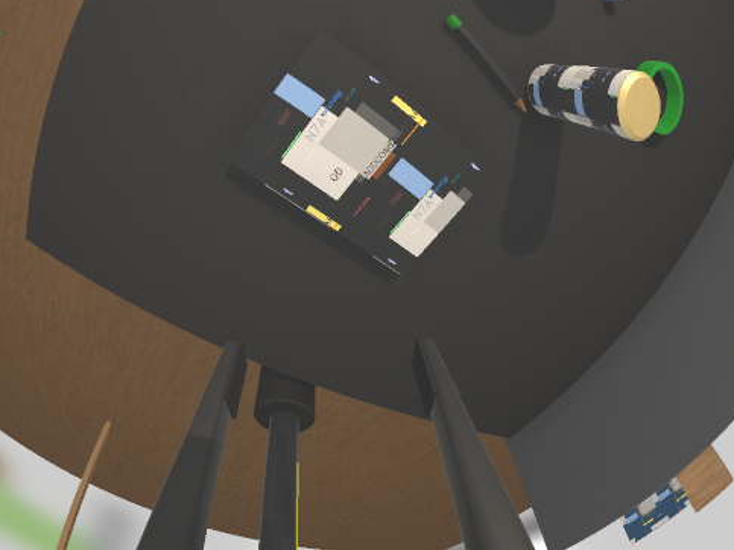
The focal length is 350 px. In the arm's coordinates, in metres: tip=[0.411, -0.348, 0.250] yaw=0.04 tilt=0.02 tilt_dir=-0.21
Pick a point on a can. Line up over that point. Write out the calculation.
Can: pixel (597, 97)
Where the gripper would land: (323, 187)
Offset right in the image ~ 0.199 m
Offset up in the image ~ 0.104 m
Image right, in the arm's axes = (cos(yaw), sin(yaw)) = (cos(0.04), sin(0.04)) = (0.999, 0.040)
Image up, in the arm's axes = (-sin(yaw), cos(yaw)) = (-0.040, 0.999)
Move = offset right * image right + offset up * image up = 0.199 * (0.999, 0.040) + 0.104 * (-0.040, 0.999) = (0.195, 0.112) m
New position = tip + move = (0.411, -0.348) + (0.195, 0.112) = (0.606, -0.236) m
Length of the move = sqrt(0.195**2 + 0.112**2) = 0.225 m
Lined up already (within 0.02 m)? 0.225 >= 0.02, so no
